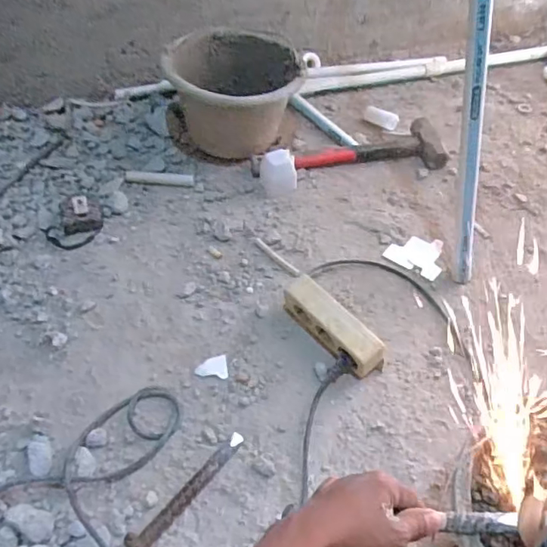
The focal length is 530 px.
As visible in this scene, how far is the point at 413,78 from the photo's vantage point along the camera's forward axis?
1232 mm

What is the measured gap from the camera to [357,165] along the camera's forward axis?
103.2cm

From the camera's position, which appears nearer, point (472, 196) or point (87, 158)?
point (472, 196)

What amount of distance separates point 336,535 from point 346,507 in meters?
0.024

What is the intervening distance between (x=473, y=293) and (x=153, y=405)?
49.5 centimetres

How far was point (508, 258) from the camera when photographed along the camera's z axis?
868 mm

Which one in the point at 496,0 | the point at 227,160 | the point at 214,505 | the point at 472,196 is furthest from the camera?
the point at 496,0

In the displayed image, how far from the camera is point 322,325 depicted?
72.0 centimetres

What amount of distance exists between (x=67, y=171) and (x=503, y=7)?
3.720ft

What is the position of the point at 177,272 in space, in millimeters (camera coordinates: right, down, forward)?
(-152, -2, 836)

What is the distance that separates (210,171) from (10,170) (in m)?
0.368

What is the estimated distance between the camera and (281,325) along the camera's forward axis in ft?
2.525

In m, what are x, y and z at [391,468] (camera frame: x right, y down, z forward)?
(0.143, 0.235, 0.640)

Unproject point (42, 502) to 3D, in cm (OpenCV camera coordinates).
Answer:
(-26.6, 26.4, 61.0)

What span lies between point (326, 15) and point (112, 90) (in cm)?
50.6

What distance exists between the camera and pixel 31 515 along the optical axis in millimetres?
578

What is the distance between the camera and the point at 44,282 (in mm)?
816

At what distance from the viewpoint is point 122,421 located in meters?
0.673

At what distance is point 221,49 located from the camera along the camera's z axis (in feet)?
3.399

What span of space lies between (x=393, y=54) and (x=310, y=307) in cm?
84.2

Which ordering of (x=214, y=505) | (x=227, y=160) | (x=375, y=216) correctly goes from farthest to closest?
(x=227, y=160) > (x=375, y=216) > (x=214, y=505)

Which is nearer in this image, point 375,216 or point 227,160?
point 375,216
